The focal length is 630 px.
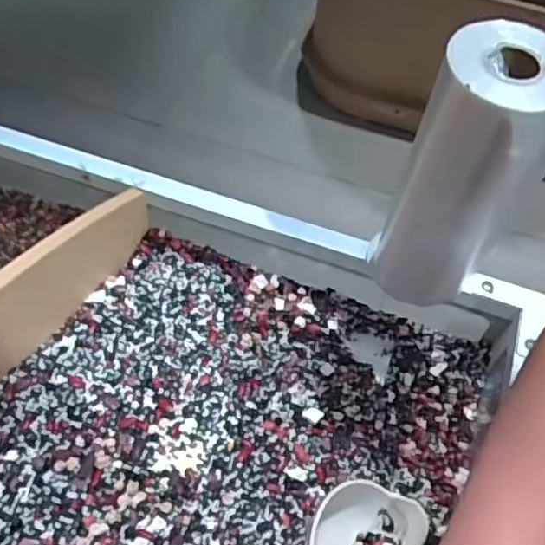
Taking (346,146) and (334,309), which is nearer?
(334,309)

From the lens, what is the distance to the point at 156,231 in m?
0.715

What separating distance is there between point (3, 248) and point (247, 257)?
27.2cm

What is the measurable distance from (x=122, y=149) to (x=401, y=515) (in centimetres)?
149.9

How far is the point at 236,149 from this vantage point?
1.741m

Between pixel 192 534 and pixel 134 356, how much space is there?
0.179 m

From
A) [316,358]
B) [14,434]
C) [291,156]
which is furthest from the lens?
[291,156]

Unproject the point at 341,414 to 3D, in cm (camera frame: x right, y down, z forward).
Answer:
(6.7, 13.7, 60.5)

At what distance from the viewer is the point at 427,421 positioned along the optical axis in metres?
0.654

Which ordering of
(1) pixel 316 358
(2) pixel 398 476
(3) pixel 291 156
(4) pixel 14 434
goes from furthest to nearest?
(3) pixel 291 156, (1) pixel 316 358, (2) pixel 398 476, (4) pixel 14 434

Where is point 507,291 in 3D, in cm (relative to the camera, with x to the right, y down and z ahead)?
(23.5, 1.9, 62.6)

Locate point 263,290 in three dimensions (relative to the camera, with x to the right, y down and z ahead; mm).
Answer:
(-9, 20, 693)

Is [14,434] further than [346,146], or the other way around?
[346,146]

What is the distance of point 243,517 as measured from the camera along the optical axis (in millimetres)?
497

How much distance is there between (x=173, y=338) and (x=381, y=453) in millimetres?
232

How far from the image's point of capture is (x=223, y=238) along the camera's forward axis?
69.1cm

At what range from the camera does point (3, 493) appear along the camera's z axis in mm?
473

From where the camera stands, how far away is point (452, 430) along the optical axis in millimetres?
652

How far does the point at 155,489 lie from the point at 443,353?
34.4cm

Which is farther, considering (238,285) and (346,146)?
(346,146)

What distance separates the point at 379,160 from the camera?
1746 millimetres

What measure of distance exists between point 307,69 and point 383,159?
32.6 cm

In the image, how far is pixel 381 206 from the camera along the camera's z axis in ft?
5.630
